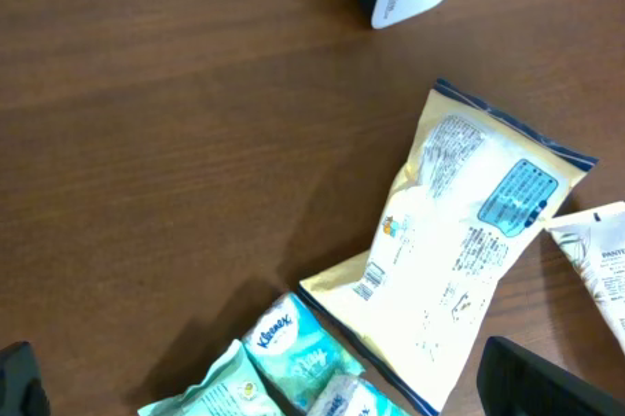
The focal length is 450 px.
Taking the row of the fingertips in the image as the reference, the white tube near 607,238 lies above it.
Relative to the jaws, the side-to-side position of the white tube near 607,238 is 27.7 centimeters to the right.
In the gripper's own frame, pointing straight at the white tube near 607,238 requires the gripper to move down.
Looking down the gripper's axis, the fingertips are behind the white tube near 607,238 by 23.7 centimeters.
